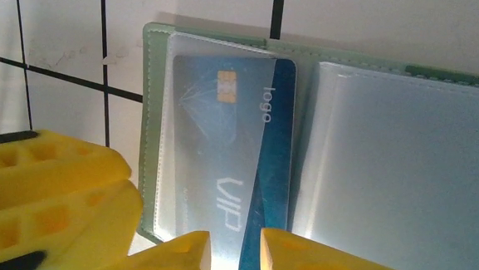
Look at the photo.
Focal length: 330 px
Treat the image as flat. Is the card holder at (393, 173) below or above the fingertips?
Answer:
above
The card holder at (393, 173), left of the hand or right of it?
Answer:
right
